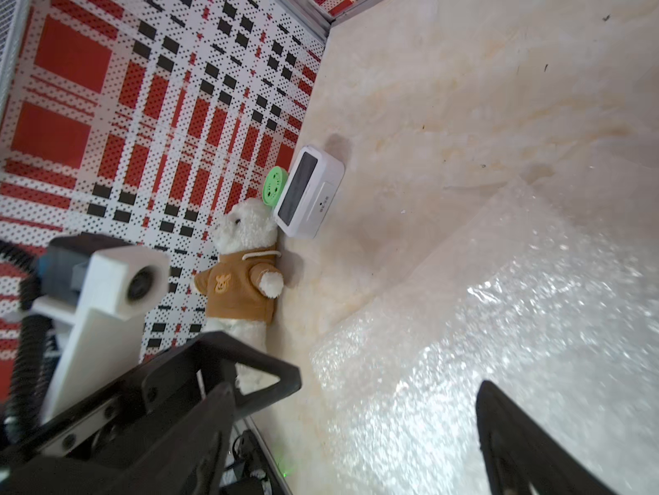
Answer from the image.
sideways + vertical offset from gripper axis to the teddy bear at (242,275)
18.0 centimetres to the left, 16.4 centimetres down

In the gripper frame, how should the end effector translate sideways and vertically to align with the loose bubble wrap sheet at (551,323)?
15.5 centimetres to the right, 5.7 centimetres down

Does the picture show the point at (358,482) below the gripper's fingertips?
Yes

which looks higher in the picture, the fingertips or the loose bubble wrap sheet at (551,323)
The loose bubble wrap sheet at (551,323)

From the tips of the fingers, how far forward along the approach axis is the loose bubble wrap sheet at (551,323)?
About 10.5 centimetres

